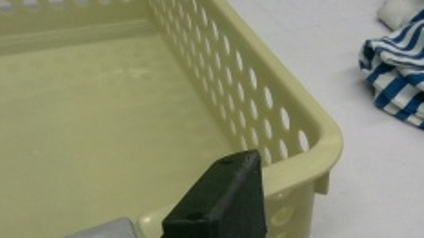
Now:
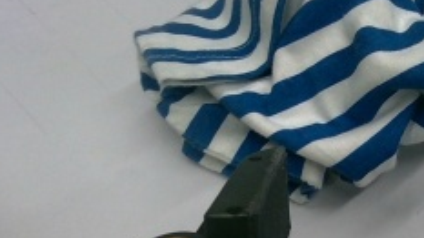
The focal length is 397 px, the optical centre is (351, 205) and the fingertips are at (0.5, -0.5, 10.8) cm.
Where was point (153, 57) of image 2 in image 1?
[380, 49]
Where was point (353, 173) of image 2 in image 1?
out of view
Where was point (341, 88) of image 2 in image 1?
out of view
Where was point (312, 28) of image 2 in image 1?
out of view
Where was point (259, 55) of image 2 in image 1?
out of view
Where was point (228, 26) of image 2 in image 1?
[407, 46]
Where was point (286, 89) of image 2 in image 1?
out of view
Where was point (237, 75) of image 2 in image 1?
[418, 65]
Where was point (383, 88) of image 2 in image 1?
out of view
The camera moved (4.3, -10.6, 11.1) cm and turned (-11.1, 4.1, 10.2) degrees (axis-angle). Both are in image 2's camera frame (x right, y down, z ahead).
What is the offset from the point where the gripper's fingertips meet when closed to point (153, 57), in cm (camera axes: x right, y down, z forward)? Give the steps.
Same point in image 1: (380, 49)
Lens distortion: small
Corrected for the turn = (380, 49) rotated by (11.1, -4.1, -10.2) degrees = (315, -48)
Disparity in x = 315 - 153 = 162 px
Pixels from centre = 315 - 351 = -36 px
Depth = (focal length * move right - pixels from centre * move ahead) / disparity = (397 * 4.3 - (-36) * 11.1) / 162 = (1707.1 - (-399.6)) / 162 = 2106.7 / 162 = 13.0 cm
Right of the camera = (x - centre x) * depth / focal length = (153 - 351) * 13.0 / 397 = -6.5 cm
Down from the camera = (y - centre y) * depth / focal length = (57 - 205) * 13.0 / 397 = -4.8 cm
From the fingertips = (right, down, depth) - fingertips = (-6.5, -4.8, 13.0) - (0.5, -0.5, 10.8) = (-7.0, -4.3, 2.2) cm
Between the fingers? no
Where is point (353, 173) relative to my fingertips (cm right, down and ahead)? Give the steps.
Same point in image 1: out of view, so can't triangulate
Depth by eye: about 12.7 cm
Right of the camera = (x - centre x) * depth / focal length = (353 - 351) * 12.7 / 397 = 0.1 cm
Down from the camera = (y - centre y) * depth / focal length = (173 - 205) * 12.7 / 397 = -1.0 cm
From the fingertips = (right, down, depth) - fingertips = (0.1, -1.0, 12.7) - (0.5, -0.5, 10.8) = (-0.4, -0.5, 1.9) cm
Between the fingers? no
